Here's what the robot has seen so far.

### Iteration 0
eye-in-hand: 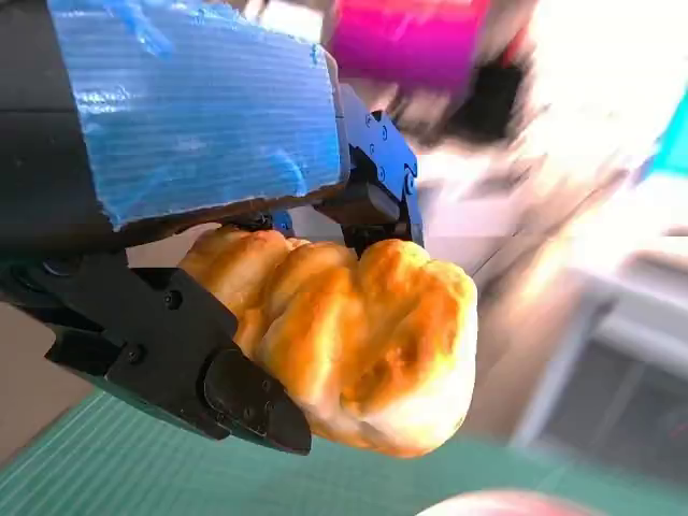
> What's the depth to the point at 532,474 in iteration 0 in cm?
34.6 centimeters

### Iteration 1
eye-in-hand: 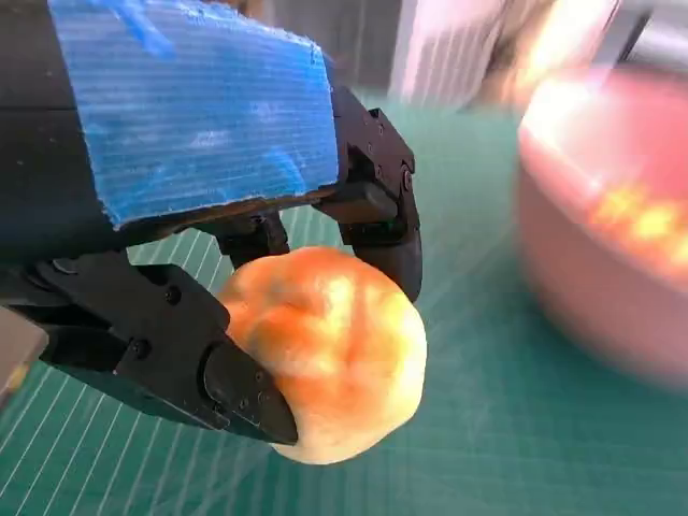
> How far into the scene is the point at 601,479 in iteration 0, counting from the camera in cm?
35.4 centimeters

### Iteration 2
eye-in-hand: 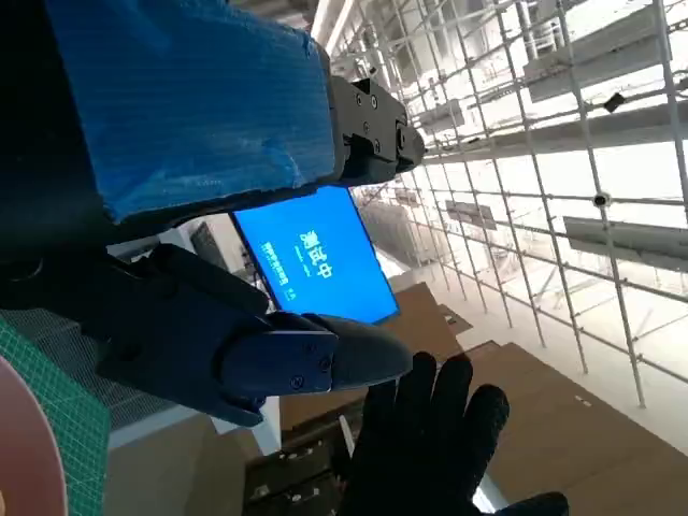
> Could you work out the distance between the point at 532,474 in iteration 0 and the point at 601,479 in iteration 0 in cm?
6.3 centimeters
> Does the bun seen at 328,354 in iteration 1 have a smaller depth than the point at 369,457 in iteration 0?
Yes
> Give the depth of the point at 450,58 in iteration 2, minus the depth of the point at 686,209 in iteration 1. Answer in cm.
365.8 centimeters
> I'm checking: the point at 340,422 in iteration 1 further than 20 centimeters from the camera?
No
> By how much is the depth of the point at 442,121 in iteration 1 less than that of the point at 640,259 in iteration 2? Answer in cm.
239.4 centimeters
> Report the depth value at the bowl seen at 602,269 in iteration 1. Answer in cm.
16.1 centimeters
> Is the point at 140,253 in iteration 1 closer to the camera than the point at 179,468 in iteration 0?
Yes
